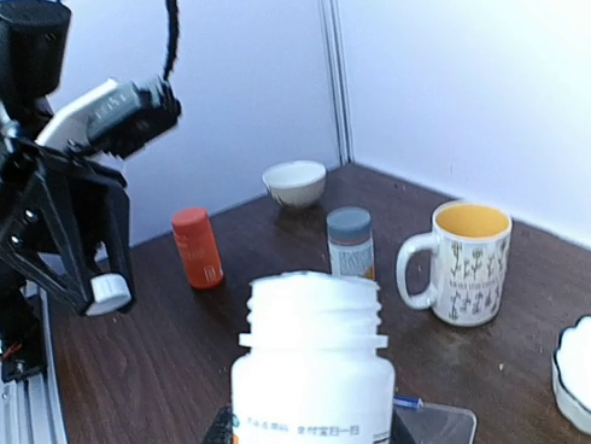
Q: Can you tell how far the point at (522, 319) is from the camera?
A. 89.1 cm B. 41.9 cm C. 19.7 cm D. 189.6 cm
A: B
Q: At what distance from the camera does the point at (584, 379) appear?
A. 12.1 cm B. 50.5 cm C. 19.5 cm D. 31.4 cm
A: D
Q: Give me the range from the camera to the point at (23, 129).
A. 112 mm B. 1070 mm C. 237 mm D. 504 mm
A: C
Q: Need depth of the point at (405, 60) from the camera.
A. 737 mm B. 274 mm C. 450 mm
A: A
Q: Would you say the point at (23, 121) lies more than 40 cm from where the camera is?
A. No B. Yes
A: A
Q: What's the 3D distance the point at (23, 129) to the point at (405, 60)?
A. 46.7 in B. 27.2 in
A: B
